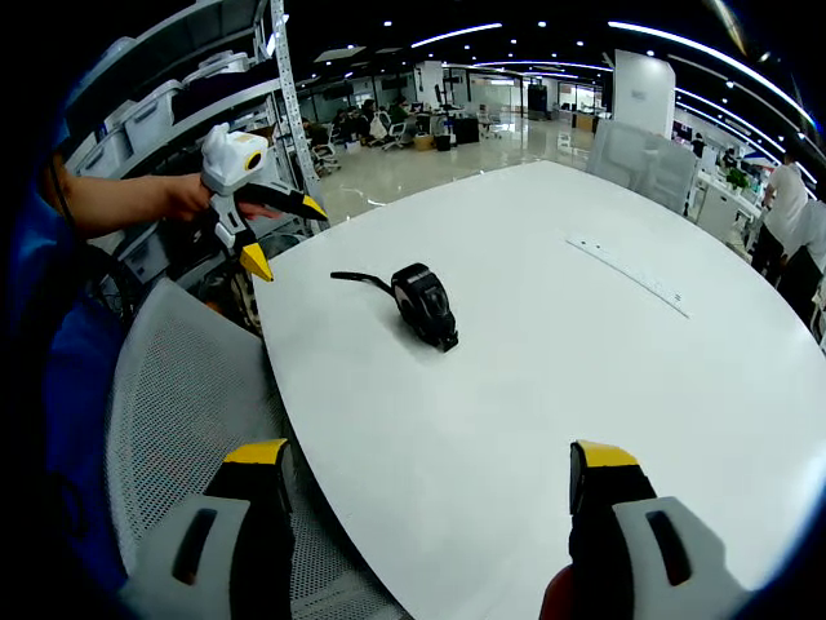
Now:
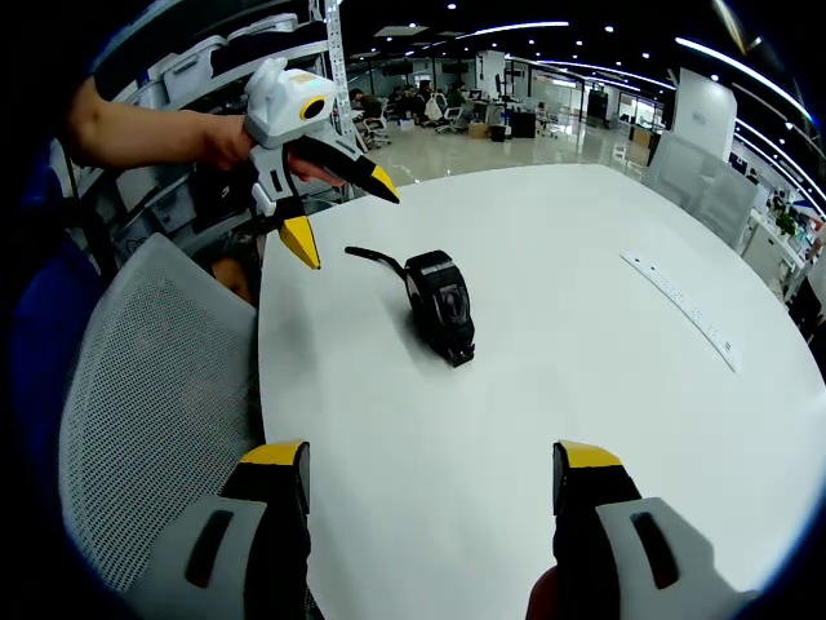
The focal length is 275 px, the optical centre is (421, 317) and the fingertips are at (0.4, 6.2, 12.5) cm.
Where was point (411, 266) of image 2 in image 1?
[397, 279]
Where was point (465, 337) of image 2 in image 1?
[448, 327]
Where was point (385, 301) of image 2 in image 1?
[374, 311]
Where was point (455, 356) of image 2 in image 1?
[443, 343]
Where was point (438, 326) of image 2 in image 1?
[427, 321]
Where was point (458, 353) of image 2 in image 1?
[446, 340]
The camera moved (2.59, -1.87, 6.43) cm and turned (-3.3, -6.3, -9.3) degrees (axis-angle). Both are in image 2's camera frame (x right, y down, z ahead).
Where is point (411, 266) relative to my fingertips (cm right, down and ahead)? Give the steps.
Match in image 1: (397, 279)
Lens distortion: small
Corrected for the turn = (397, 279) rotated by (3.3, 6.3, 9.3) degrees = (435, 262)
Parallax in x = 435 − 411 = 24 px
Pixels from centre = 435 − 421 = 14 px
Depth = (focal length × move right − pixels from centre × move ahead) ÷ parallax = (275 × 2.59 − 14 × 6.43) ÷ 24 = (712.25 − 90.02) ÷ 24 = 622.23 ÷ 24 = 25.9 cm
Right of the camera = (x − centre x) × depth ÷ focal length = (411 − 421) × 25.9 ÷ 275 = -0.9 cm
Down from the camera = (y − centre y) × depth ÷ focal length = (266 − 317) × 25.9 ÷ 275 = -4.8 cm
Offset = (right, down, depth) − fingertips = (-0.9, -4.8, 25.9) − (0.4, 6.2, 12.5) = (-1.3, -11.0, 13.4) cm
Is that point where the fingertips would close? no
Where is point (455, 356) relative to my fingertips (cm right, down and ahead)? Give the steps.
Match in image 1: (443, 343)
Lens distortion: small
Corrected for the turn = (443, 343) rotated by (3.3, 6.3, 9.3) degrees = (470, 333)
Parallax in y = 333 − 356 = -23 px
Pixels from centre = 333 − 317 = 16 px
Depth = (focal length × move down − pixels from centre × move ahead) ÷ parallax = (275 × (-1.87) − 16 × 6.43) ÷ (-23) = (-514.25 − 102.88) ÷ (-23) = -617.13 ÷ (-23) = 26.8 cm
Right of the camera = (x − centre x) × depth ÷ focal length = (455 − 421) × 26.8 ÷ 275 = 3.3 cm
Down from the camera = (y − centre y) × depth ÷ focal length = (356 − 317) × 26.8 ÷ 275 = 3.8 cm
Offset = (right, down, depth) − fingertips = (3.3, 3.8, 26.8) − (0.4, 6.2, 12.5) = (2.9, -2.4, 14.3) cm
Is that point where the fingertips would close? no
